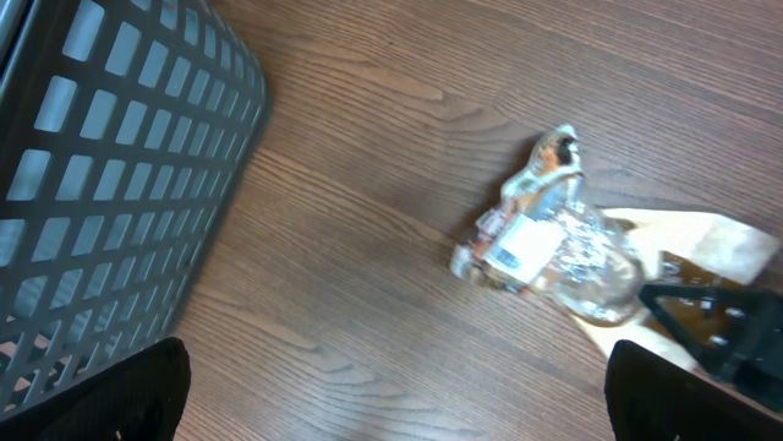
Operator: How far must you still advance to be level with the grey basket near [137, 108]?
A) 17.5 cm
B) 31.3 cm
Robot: A
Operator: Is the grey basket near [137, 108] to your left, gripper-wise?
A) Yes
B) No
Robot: A
